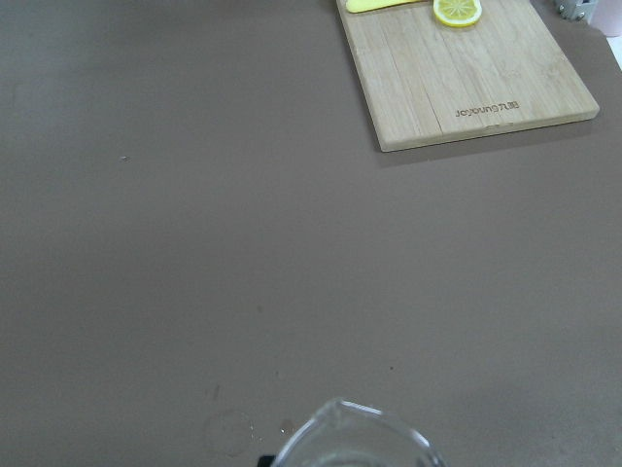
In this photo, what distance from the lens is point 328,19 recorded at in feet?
1.963

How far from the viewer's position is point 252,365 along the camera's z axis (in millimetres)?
380

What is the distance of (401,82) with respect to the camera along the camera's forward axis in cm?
51.3

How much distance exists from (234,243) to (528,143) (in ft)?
1.079

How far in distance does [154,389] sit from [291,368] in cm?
11.5

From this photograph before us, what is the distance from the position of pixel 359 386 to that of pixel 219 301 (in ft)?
0.475

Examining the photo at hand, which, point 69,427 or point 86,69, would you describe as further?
point 86,69

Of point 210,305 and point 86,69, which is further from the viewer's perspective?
point 86,69

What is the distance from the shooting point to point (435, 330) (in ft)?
1.273

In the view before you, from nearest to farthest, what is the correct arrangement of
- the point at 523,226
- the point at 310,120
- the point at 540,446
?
the point at 540,446
the point at 523,226
the point at 310,120

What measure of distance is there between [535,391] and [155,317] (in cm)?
32.7

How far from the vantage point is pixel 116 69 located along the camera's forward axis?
22.39 inches

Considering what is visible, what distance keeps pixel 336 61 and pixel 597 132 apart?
30.6 centimetres

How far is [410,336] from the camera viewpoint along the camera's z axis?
0.386 m

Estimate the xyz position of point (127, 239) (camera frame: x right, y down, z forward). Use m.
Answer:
(-0.183, 0.008, 0.446)

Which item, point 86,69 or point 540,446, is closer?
point 540,446

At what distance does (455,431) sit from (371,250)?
0.550ft

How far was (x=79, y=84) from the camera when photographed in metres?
0.558

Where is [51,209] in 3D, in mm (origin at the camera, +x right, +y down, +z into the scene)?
(-271, -23, 467)

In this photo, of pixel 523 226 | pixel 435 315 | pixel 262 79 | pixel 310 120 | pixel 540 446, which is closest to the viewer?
pixel 540 446

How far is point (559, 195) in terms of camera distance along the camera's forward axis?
1.475 feet

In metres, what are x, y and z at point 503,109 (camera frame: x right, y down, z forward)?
(0.207, -0.132, 0.485)

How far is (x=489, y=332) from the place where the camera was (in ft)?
1.263
